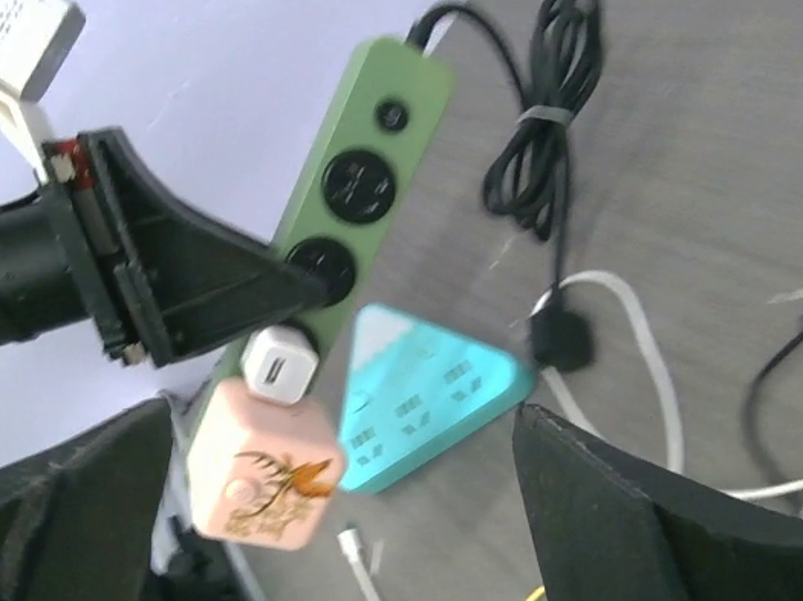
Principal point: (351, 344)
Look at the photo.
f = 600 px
Locate the white plug in 3D relative to the camera. Output x, y, z in cm, where the axes are x right, y down, z forward. -> (-3.2, 0.8, 27.2)
Please provide the camera-relative position of the green strip as an (x, y, z) triple in cm, using the convention x right, y down, z forward. -> (0.6, -9.1, 27.6)
